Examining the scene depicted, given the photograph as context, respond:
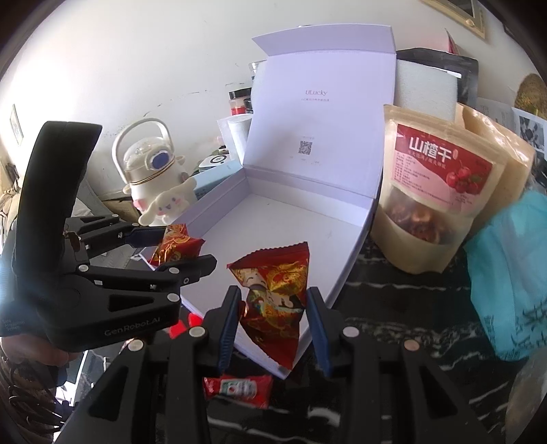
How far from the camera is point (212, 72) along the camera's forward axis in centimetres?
40.0

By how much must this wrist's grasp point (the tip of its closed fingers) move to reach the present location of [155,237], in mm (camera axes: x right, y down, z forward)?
(-103, -36, 34)

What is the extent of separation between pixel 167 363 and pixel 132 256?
32.8 cm

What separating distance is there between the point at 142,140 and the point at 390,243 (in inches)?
14.26

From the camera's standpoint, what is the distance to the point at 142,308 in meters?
0.082

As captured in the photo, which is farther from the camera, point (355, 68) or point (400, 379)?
point (355, 68)

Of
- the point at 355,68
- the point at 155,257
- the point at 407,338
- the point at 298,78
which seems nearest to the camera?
the point at 155,257

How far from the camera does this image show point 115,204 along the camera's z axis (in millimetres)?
801

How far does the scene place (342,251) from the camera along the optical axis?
10.02 inches

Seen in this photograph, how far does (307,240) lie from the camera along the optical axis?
27.6cm

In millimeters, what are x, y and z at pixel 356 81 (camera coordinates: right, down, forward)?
(114, -209, 210)

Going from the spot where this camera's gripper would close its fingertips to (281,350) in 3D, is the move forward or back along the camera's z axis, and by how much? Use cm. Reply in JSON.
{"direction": "back", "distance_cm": 2.0}

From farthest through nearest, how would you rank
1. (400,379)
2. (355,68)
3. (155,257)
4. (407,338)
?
(355,68) → (407,338) → (155,257) → (400,379)

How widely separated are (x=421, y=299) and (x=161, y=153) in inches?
14.42

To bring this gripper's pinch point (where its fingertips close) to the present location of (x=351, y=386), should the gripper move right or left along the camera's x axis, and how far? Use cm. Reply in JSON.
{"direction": "right", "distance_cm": 2.4}

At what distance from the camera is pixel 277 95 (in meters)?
0.277

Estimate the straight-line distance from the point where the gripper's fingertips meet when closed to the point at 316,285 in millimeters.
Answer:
113

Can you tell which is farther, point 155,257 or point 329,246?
point 329,246

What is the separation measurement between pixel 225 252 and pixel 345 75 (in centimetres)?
30.3

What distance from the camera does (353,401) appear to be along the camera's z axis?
0.142ft

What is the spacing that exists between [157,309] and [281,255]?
0.073 metres

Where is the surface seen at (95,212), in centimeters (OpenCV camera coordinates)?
(-74.4, -10.1, 65.4)

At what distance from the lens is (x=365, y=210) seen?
0.832ft

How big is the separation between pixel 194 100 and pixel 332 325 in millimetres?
609

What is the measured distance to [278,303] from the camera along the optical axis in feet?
0.359

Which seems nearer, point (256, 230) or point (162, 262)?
point (162, 262)

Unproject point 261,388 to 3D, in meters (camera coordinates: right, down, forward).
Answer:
(-0.009, 0.138, 0.155)
